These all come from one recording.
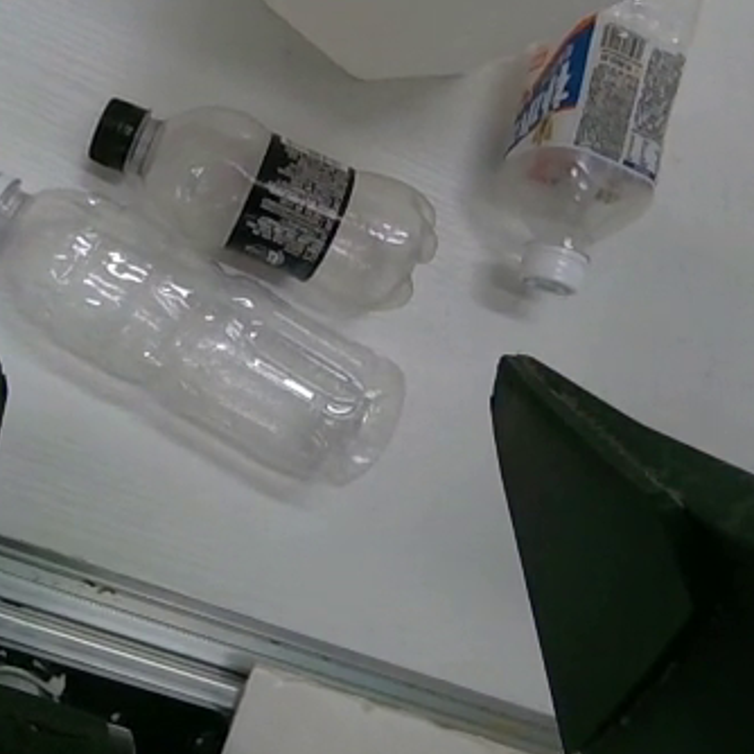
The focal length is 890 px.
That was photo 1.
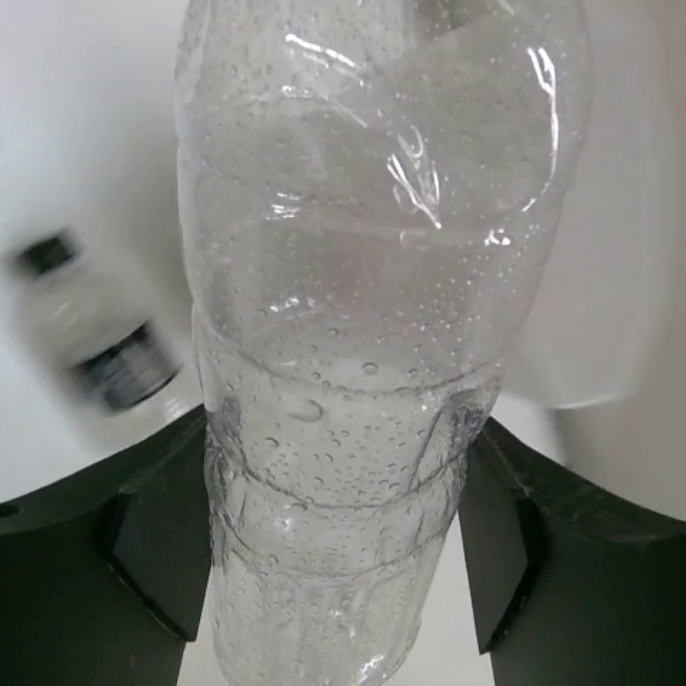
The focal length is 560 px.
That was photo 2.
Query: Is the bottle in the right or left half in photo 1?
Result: left
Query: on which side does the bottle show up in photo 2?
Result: left
